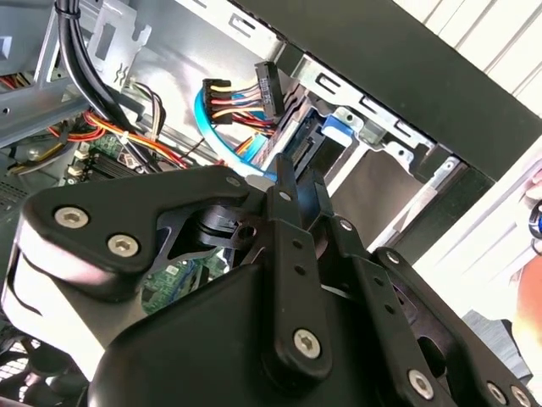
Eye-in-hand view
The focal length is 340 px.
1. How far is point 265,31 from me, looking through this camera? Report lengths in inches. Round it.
6
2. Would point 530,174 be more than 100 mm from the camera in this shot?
Yes
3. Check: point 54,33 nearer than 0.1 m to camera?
No
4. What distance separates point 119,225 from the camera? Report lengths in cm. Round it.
7
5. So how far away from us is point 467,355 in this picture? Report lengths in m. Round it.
0.09
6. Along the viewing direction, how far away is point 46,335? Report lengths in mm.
76
